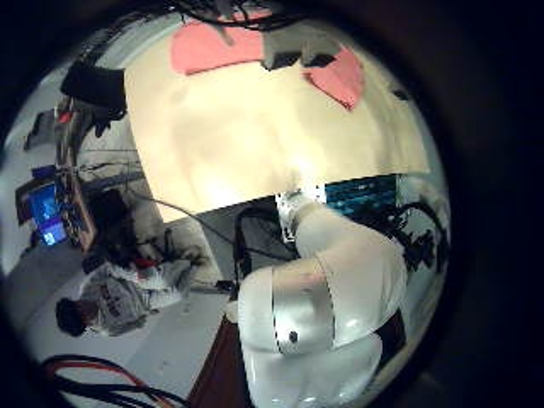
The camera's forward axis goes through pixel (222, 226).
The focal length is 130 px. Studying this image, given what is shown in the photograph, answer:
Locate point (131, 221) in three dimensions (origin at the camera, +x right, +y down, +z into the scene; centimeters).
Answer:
(-138.0, -6.8, 168.7)

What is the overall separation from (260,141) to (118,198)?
2.084 m

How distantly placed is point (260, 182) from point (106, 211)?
6.657 feet

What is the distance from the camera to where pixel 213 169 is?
0.304m

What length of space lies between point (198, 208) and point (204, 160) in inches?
5.29

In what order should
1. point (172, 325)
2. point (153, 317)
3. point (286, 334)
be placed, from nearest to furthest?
point (286, 334), point (172, 325), point (153, 317)

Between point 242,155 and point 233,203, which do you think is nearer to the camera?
point 242,155

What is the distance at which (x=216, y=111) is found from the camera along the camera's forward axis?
0.780 feet

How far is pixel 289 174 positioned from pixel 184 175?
0.272 m

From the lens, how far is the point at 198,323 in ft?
3.852

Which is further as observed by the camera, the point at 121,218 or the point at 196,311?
the point at 121,218

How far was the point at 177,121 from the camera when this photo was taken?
271 millimetres

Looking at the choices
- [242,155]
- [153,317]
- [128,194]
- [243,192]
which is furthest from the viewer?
[128,194]

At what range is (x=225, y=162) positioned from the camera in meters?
0.289

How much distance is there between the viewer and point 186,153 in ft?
1.004

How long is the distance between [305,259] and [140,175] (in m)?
1.462

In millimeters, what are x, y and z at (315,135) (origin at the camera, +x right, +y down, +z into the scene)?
(204, -201, 198)

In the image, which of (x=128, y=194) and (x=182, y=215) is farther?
(x=128, y=194)

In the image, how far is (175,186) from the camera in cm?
35.6

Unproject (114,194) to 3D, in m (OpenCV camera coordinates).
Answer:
(-1.564, -0.462, 1.469)

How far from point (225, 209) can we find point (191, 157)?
0.247m

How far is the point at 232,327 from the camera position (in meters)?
1.060

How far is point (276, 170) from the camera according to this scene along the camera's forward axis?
0.859ft
